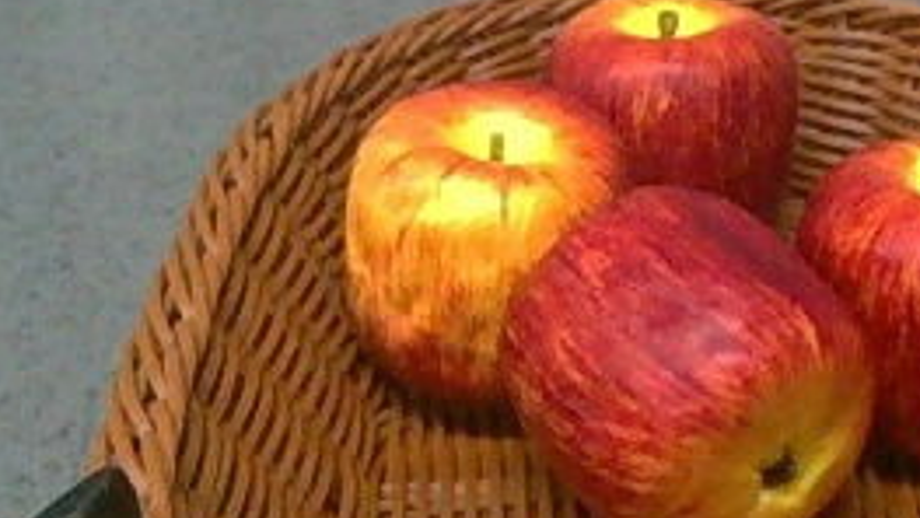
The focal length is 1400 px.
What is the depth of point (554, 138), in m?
0.314
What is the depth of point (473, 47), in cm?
40.1
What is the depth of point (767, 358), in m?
0.255
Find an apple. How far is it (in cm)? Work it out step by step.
Position in the image: (694, 386)
Opposite edges: (563, 237), (814, 515)
Span in pixels = √((814 - 563)² + (515 - 237)²) = 375 px
Physical span ≈ 7.4 cm
Depth = focal length × physical span / span in pixels = 1400 × 7.4 / 375 = 27.6 cm
